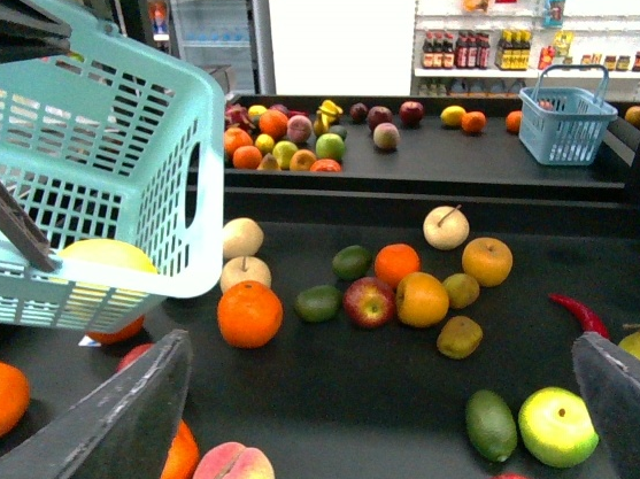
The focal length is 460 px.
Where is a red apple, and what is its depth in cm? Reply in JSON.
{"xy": [368, 300], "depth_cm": 70.4}
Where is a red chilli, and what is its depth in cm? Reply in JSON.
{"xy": [590, 321], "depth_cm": 69.8}
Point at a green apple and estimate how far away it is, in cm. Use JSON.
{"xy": [554, 420], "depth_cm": 51.5}
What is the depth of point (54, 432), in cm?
6.7
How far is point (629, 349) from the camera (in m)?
0.625
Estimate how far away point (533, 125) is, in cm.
134.2
